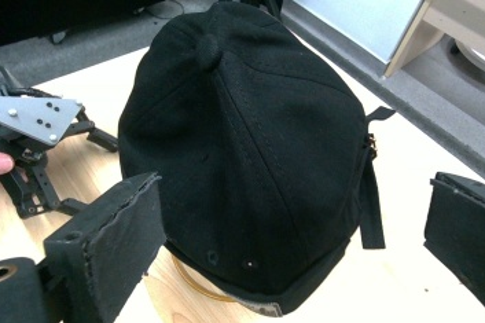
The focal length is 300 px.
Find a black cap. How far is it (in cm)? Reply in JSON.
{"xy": [243, 120], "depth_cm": 14.2}
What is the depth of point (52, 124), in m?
0.28
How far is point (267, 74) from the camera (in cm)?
15.5
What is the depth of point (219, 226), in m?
0.16
